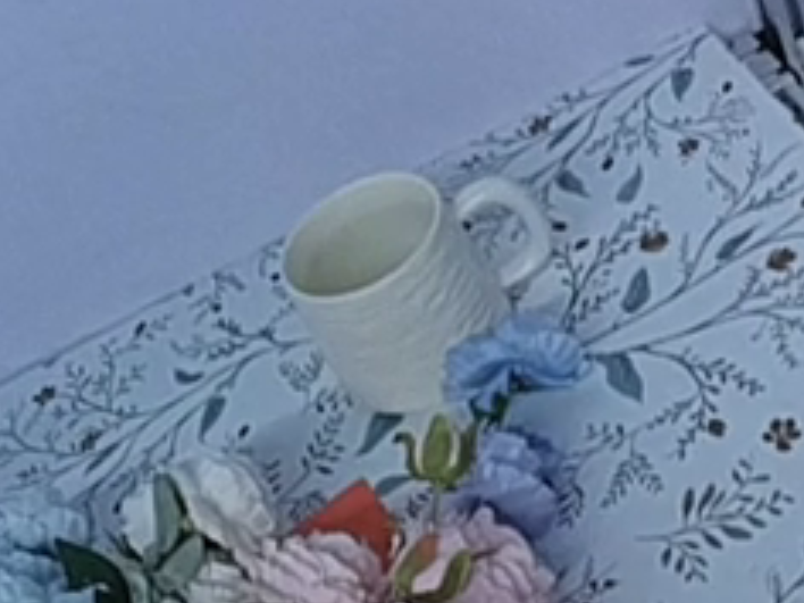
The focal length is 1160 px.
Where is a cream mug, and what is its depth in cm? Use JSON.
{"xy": [400, 281], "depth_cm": 53.9}
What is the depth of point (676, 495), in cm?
47.6
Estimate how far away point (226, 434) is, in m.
0.645
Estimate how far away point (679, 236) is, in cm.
58.8
